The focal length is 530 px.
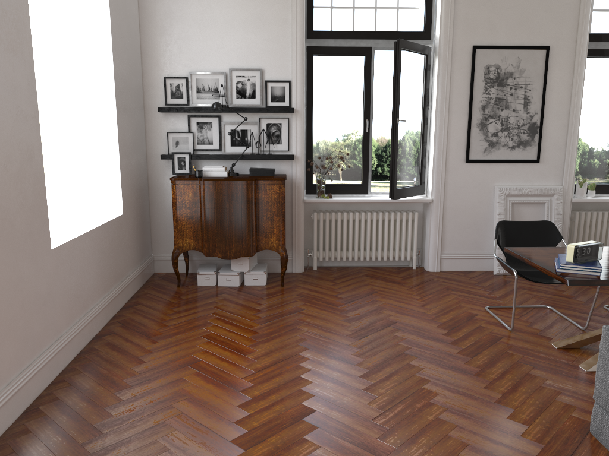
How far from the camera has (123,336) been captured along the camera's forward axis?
14.4 feet

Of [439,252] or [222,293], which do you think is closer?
[222,293]

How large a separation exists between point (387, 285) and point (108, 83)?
3.55 metres

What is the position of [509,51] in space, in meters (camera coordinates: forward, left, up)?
(6.03, -2.35, 2.15)

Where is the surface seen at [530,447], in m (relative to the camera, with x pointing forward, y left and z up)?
(2.86, -1.23, -1.13)

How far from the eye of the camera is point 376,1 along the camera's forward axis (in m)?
6.15

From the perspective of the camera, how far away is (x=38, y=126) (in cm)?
346

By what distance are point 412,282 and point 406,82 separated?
7.43 feet

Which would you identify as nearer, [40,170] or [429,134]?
[40,170]

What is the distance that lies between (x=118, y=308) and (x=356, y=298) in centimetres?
235

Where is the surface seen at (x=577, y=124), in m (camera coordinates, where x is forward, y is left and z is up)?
(6.21, -3.22, 1.35)

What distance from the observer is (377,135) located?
31.1 feet

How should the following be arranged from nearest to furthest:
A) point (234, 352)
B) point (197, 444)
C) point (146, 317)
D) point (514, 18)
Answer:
point (197, 444) < point (234, 352) < point (146, 317) < point (514, 18)

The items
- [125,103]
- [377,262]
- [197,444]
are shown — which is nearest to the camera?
[197,444]

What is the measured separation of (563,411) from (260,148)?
415 cm

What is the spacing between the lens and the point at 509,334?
4472 mm

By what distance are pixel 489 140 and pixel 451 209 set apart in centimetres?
91

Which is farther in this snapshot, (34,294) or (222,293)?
(222,293)

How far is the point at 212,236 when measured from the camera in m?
5.63

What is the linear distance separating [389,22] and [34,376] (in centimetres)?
522

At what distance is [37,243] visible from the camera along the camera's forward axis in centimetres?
343

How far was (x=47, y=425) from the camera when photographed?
306 cm

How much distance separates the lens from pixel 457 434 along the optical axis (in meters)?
2.98
